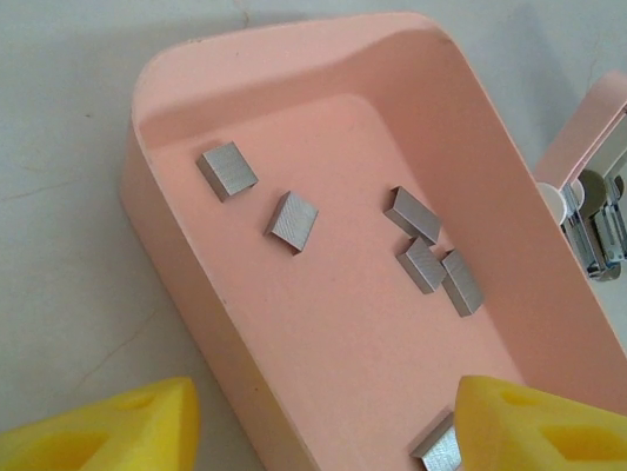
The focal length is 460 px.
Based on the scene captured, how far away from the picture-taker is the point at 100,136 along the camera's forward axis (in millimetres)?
132

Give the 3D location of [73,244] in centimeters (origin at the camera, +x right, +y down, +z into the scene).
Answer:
(-6.2, 0.2, 12.0)

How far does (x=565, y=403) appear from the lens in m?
0.076

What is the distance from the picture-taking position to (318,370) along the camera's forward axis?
5.78 inches

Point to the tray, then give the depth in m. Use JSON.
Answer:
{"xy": [213, 334], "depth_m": 0.107}

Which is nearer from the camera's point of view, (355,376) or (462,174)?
(355,376)

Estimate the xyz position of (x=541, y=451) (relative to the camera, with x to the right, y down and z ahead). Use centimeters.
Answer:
(3.1, 2.9, 6.2)

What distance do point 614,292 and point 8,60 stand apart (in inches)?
12.38

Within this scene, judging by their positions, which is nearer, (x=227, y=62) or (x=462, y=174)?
(x=227, y=62)

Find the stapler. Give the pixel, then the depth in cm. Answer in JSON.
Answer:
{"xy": [597, 205], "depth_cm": 25.4}

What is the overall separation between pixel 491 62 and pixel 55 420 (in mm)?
280

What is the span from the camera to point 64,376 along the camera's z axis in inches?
4.35

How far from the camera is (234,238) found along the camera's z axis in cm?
14.4

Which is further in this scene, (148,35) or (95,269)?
(148,35)

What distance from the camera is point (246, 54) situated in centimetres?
12.5

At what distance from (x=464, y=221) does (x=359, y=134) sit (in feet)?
0.193

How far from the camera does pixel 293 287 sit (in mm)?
151

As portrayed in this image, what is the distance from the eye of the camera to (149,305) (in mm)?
126

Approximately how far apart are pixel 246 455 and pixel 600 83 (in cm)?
19.9
